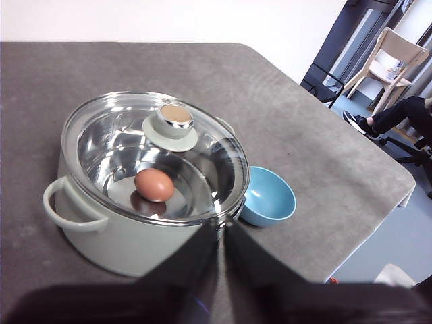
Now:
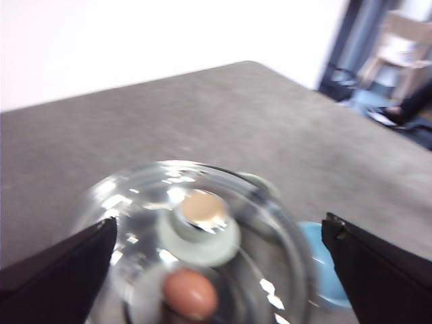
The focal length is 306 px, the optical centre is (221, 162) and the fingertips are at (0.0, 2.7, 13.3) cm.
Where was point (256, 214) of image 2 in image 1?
[214, 142]
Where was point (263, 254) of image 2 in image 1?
[212, 170]
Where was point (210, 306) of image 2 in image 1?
[168, 195]
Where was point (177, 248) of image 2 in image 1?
[153, 138]
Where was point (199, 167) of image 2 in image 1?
[179, 101]
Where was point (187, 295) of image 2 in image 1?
[154, 185]
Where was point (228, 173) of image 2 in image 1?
[200, 111]
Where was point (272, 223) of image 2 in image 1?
[223, 143]
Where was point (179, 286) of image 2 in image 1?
[148, 178]
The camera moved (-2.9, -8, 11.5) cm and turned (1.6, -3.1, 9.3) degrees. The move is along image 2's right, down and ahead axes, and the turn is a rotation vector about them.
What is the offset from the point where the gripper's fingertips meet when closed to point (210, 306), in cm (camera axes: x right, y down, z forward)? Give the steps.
Same point in image 1: (168, 195)
Lens distortion: small
Corrected for the turn = (168, 195) rotated by (-1.6, 3.1, -9.3) degrees = (191, 210)
Disparity in y = 210 - 306 = -96 px
Pixels from centre = 210 - 162 = 48 px
Depth = (focal length × move down - pixels from centre × move ahead) / disparity = (306 × (-8) - 48 × 11.5) / (-96) = (-2448 - 552) / (-96) = -3000 / (-96) = 31.2 cm
Right of the camera = (x - centre x) × depth / focal length = (210 - 221) × 31.2 / 306 = -1.1 cm
Down from the camera = (y - centre y) × depth / focal length = (306 - 162) × 31.2 / 306 = 14.7 cm
Offset = (right, down, depth) - fingertips = (-1.1, 14.7, 31.2) - (0.0, 2.7, 13.3) = (-1.1, 12.0, 17.9) cm
Between the fingers? no
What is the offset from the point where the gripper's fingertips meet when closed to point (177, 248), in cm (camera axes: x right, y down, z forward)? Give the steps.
Same point in image 1: (153, 138)
Lens distortion: small
Corrected for the turn = (153, 138) rotated by (-1.6, 3.1, -9.3) degrees = (168, 157)
Disparity in y = 157 - 248 = -91 px
Pixels from centre = 157 - 162 = -5 px
Depth = (focal length × move down - pixels from centre × move ahead) / disparity = (306 × (-8) - (-5) × 11.5) / (-91) = (-2448 - (-57.5)) / (-91) = -2390.5 / (-91) = 26.3 cm
Right of the camera = (x - centre x) × depth / focal length = (177 - 221) × 26.3 / 306 = -3.8 cm
Down from the camera = (y - centre y) × depth / focal length = (248 - 162) × 26.3 / 306 = 7.4 cm
Offset = (right, down, depth) - fingertips = (-3.8, 7.4, 26.3) - (0.0, 2.7, 13.3) = (-3.8, 4.7, 13.0) cm
Between the fingers? no
